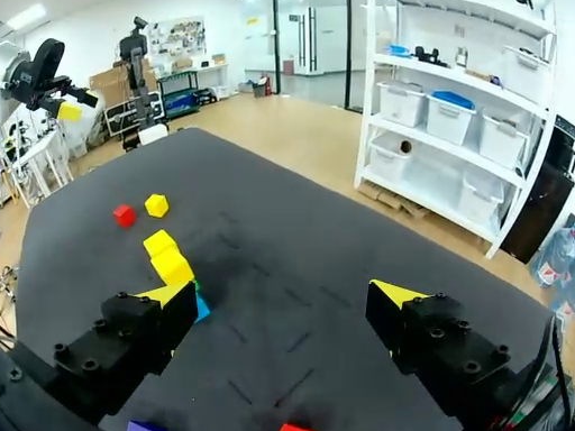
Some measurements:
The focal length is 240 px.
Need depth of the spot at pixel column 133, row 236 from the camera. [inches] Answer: roughly 14.2 in
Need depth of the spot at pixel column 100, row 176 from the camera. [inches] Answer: roughly 20.9 in
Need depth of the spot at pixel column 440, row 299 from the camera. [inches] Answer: roughly 2.9 in
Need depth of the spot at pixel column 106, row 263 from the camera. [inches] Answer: roughly 12.2 in
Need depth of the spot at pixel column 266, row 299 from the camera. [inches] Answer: roughly 11.1 in
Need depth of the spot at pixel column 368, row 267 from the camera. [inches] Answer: roughly 12.3 in
